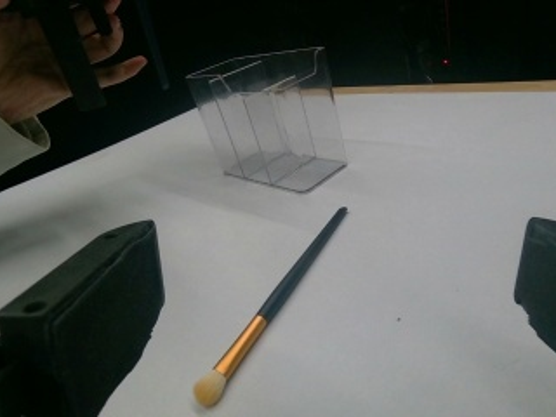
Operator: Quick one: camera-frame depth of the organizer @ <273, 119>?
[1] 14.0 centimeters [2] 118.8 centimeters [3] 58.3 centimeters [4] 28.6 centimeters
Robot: 4
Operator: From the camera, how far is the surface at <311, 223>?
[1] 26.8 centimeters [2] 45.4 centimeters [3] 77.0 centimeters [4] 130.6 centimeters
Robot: 1
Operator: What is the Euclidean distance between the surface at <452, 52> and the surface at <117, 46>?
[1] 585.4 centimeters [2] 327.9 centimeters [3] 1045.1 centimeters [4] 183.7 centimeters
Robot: 4
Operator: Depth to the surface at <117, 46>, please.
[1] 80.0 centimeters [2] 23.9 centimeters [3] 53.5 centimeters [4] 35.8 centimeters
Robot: 4
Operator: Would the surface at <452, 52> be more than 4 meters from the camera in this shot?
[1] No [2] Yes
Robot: 1
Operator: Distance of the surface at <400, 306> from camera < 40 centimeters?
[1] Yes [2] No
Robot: 1
